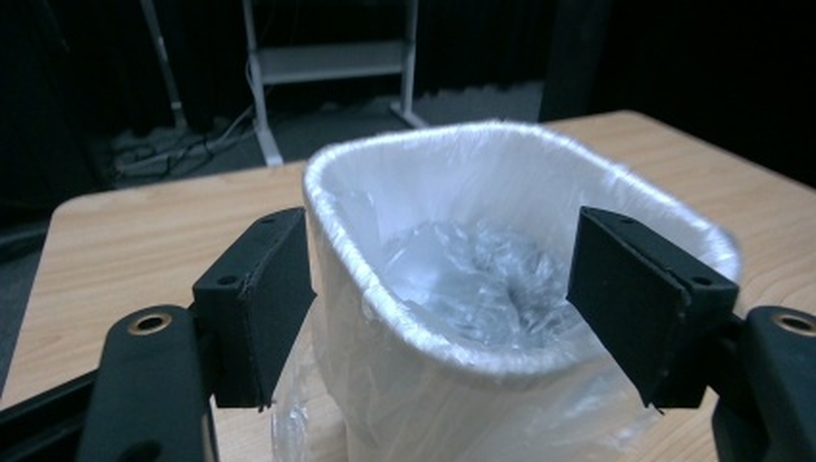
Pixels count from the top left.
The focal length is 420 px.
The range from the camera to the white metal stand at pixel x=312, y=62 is one thousand nine hundred fifty-three millimetres.
